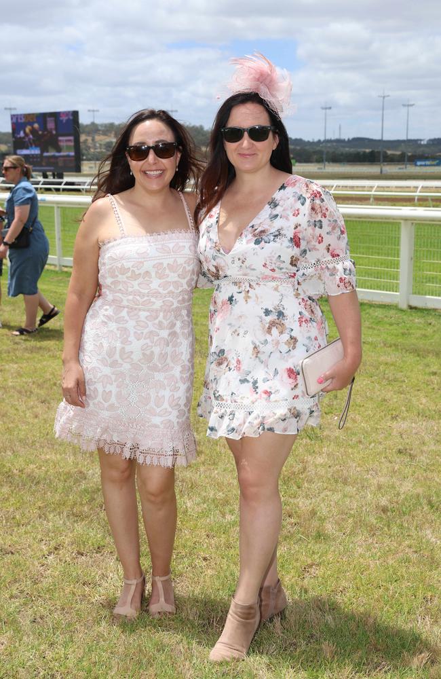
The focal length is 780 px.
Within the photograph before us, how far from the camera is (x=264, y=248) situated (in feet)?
9.00

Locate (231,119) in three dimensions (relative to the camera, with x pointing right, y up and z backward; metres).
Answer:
(0.04, 0.81, -2.88)

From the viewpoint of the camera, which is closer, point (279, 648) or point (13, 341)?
point (279, 648)

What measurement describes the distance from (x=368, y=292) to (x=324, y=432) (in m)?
4.75

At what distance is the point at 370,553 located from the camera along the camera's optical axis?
3.67 metres

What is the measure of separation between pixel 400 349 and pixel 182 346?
4.87m

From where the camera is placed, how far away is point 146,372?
3031 mm

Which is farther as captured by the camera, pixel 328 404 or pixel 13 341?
pixel 13 341

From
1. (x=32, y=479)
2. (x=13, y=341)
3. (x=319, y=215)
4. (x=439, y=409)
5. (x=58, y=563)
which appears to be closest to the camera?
(x=319, y=215)

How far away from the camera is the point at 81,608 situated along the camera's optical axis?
3250 mm

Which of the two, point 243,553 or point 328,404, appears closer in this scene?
point 243,553

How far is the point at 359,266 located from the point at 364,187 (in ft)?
82.5

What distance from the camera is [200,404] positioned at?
307cm

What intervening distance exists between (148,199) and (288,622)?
1755 mm

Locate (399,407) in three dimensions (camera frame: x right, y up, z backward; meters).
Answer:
(1.34, -0.51, -5.84)

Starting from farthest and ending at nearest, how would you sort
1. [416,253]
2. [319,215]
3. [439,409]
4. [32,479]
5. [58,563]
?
[416,253]
[439,409]
[32,479]
[58,563]
[319,215]

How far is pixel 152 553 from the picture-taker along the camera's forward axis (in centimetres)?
324

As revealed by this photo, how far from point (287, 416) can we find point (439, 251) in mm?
10620

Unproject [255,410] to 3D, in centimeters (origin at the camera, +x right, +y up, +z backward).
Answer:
(12, -25, -277)

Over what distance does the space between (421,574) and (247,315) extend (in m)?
1.53

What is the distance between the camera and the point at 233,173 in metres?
3.05

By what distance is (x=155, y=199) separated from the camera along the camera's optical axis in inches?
121

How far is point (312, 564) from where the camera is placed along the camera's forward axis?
142 inches
